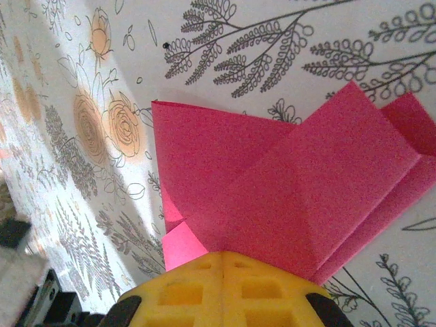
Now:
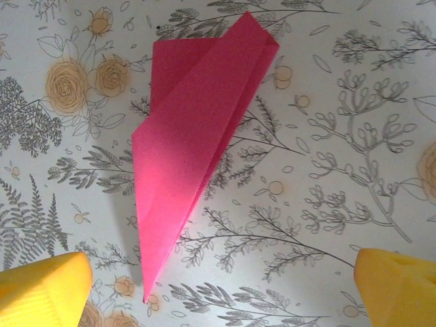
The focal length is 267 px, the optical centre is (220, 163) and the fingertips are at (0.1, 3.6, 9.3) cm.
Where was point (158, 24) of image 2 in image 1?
[165, 38]
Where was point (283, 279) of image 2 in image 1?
out of view
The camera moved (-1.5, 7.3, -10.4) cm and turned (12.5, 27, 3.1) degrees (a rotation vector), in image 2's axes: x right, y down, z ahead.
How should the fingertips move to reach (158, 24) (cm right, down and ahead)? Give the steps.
Match in image 1: (165, 38)
Lens distortion: small
With the camera's turn undone = (165, 38) rotated by (-12.5, -27, -3.1) degrees = (12, 90)
Disparity in x = 12 - 158 = -146 px
Pixels from centre = 12 - 220 = -208 px
Depth = (focal length * move right - pixels from centre * move ahead) / disparity = (267 * (-1.5) - (-208) * (-10.4)) / (-146) = (-400.5 - 2163.2) / (-146) = -2563.7 / (-146) = 17.6 cm
Right of the camera = (x - centre x) * depth / focal length = (158 - 220) * 17.6 / 267 = -4.1 cm
Down from the camera = (y - centre y) * depth / focal length = (24 - 163) * 17.6 / 267 = -9.2 cm
From the fingertips = (right, down, depth) - fingertips = (-4.1, -9.2, 17.6) - (0.1, 3.6, 9.3) = (-4.2, -12.8, 8.3) cm
Between the fingers? no
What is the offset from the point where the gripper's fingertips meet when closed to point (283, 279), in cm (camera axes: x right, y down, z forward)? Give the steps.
Match in image 1: out of view, so can't triangulate
Estimated depth ≈ 17.4 cm
Right of the camera = (x - centre x) * depth / focal length = (283 - 220) * 17.4 / 267 = 4.1 cm
Down from the camera = (y - centre y) * depth / focal length = (279 - 163) * 17.4 / 267 = 7.6 cm
From the fingertips = (right, down, depth) - fingertips = (4.1, 7.6, 17.4) - (0.1, 3.6, 9.3) = (4.0, 4.0, 8.1) cm
Between the fingers? no
